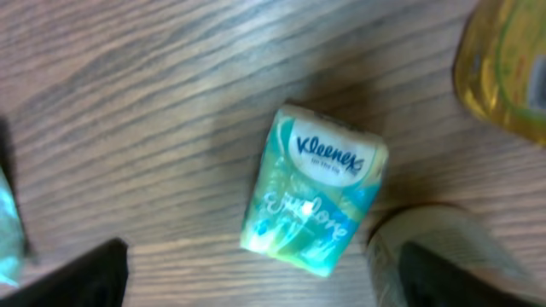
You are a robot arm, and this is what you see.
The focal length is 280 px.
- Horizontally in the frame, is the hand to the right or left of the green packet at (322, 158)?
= left
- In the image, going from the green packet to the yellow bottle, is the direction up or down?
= up
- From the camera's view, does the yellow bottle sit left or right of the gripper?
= right
